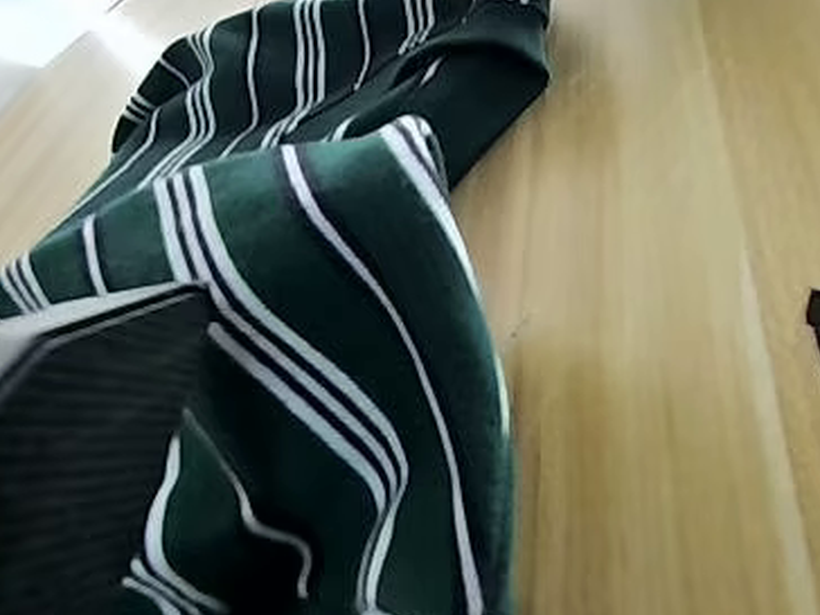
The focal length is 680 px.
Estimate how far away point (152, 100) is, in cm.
31.3
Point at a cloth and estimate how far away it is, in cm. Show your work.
Location: (318, 573)
Edge pixels: (6, 266), (475, 299)
Apparent span = √((475 - 6)² + (299 - 266)²) = 470 px
True span ≈ 7.4 cm
Depth = focal length × true span / apparent span = 680 × 7.4 / 470 = 10.7 cm
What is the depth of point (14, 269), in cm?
10.7
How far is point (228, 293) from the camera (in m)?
0.104
